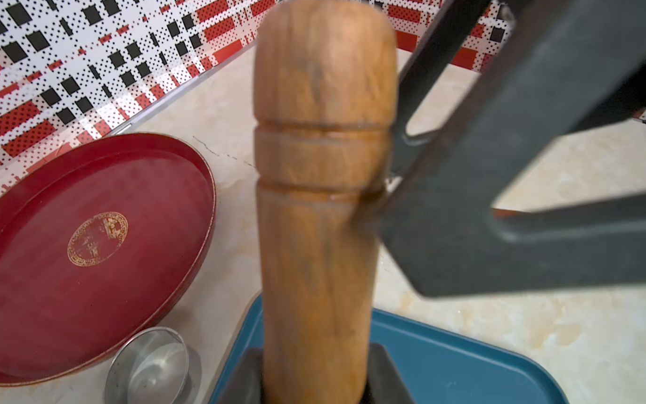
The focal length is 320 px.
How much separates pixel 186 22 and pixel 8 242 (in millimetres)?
421

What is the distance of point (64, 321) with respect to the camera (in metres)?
0.321

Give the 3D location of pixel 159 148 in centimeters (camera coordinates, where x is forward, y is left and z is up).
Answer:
(45.1, 24.1, 7.4)

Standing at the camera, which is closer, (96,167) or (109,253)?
(109,253)

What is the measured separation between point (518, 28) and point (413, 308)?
299mm

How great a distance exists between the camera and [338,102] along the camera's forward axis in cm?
4.8

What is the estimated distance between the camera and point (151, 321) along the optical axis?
0.298 m

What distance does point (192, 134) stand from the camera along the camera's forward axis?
0.479 meters

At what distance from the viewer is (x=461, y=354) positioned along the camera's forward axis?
28.4 cm

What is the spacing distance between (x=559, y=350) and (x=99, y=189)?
1.786ft

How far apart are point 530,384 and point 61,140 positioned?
66.4 cm

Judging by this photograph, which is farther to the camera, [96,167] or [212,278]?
[96,167]

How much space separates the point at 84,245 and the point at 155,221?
0.084 meters

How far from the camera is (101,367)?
0.298 meters

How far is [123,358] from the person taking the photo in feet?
0.924

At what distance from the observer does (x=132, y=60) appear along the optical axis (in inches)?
20.34

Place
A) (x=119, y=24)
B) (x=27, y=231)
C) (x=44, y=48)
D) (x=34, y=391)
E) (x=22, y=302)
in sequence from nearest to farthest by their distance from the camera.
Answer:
(x=34, y=391) < (x=22, y=302) < (x=27, y=231) < (x=44, y=48) < (x=119, y=24)

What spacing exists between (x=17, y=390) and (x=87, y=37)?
433 millimetres

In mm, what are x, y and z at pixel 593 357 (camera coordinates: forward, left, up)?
(283, -227, -122)

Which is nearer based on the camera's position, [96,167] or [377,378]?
[377,378]

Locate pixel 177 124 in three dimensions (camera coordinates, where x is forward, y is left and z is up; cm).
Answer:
(49.5, 23.5, 11.8)

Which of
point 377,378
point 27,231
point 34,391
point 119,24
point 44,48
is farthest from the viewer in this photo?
point 119,24

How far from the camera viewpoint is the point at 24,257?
36.7cm
